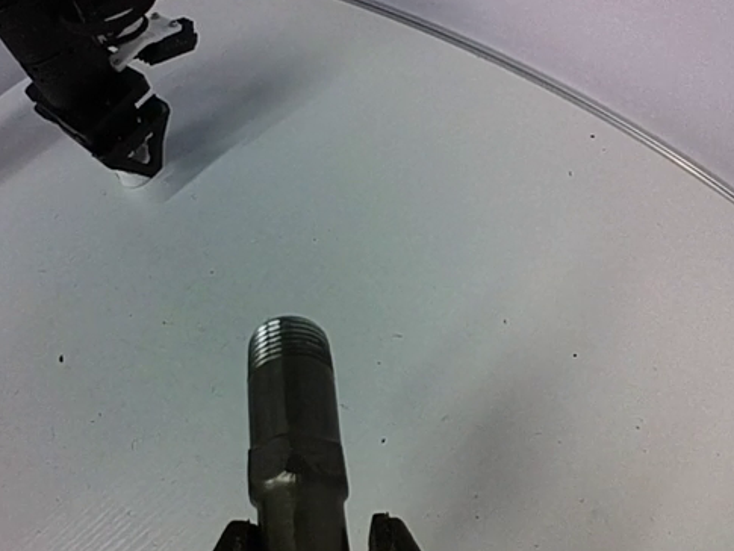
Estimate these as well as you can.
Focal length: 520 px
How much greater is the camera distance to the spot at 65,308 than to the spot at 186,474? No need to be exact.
approx. 7 cm
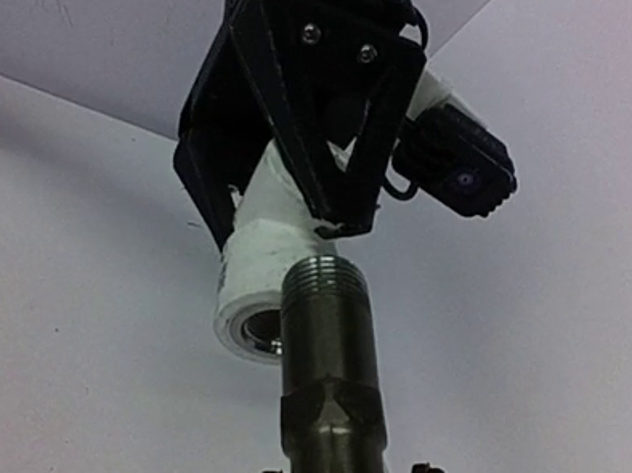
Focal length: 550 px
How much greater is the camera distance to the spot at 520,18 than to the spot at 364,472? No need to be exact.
approx. 60 cm
